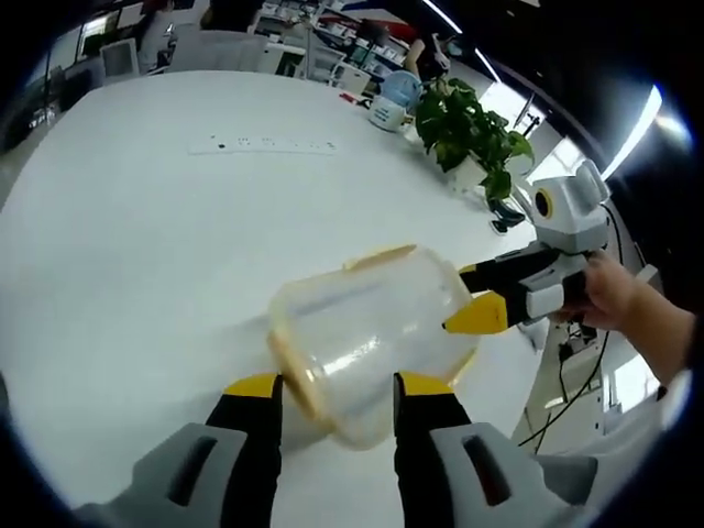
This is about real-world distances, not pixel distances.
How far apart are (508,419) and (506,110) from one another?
6172mm

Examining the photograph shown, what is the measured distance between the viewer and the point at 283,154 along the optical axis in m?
0.327

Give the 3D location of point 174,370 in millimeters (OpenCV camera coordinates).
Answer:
(-129, 77, 126)

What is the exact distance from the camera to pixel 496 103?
3.616 m

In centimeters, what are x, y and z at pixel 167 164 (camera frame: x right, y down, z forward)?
(-23.8, -13.6, 21.8)

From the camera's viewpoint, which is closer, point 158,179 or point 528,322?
point 528,322

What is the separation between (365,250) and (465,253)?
0.244 metres

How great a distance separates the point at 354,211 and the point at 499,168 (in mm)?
469

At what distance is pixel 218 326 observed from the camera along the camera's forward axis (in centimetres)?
16.3

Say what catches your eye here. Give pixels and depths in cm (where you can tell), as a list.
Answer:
- potted plant [475,134]: 42.7 cm
- clear container [369,341]
- white bench [132,242]

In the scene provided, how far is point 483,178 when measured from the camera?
50.5 cm

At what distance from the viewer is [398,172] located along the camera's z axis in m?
0.476

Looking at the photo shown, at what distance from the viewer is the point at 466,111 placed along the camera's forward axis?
1.390ft

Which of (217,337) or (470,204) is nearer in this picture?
(217,337)

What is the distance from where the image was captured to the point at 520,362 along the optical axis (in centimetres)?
32.1

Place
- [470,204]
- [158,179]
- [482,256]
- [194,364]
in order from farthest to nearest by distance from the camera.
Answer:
[470,204] → [482,256] → [158,179] → [194,364]

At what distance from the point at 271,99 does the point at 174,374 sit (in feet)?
1.977

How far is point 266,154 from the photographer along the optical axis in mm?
311
